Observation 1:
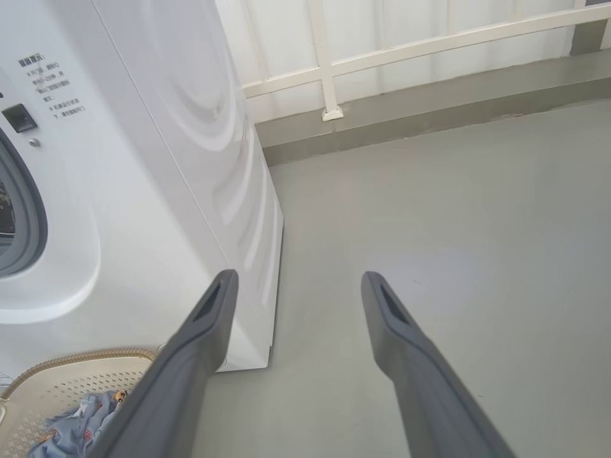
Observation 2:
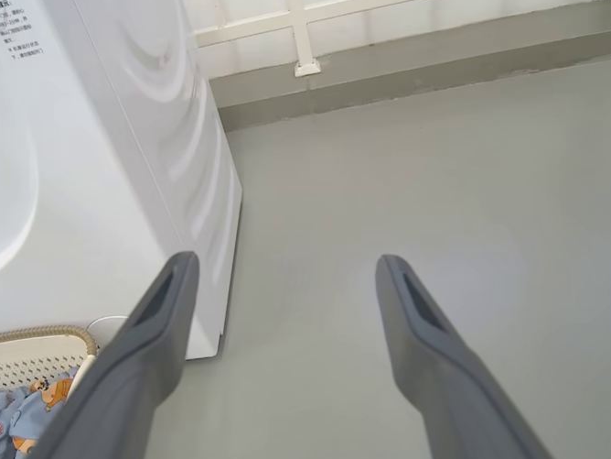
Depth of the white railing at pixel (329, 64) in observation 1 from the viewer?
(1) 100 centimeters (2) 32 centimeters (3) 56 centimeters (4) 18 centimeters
1
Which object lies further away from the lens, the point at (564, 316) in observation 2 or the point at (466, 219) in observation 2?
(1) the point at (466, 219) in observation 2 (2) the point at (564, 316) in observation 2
1
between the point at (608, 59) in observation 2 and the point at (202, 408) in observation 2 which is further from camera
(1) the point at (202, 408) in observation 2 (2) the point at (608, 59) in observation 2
2
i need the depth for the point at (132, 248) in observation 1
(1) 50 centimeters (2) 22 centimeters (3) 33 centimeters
3
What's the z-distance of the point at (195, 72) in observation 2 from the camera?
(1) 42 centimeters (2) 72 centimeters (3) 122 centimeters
2
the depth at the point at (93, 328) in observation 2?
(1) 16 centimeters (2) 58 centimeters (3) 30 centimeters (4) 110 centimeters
2
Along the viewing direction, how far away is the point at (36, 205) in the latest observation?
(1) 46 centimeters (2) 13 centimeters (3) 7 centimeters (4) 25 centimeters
1
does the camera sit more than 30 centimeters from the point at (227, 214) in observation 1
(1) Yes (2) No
1
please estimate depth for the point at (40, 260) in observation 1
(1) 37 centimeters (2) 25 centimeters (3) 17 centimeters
1
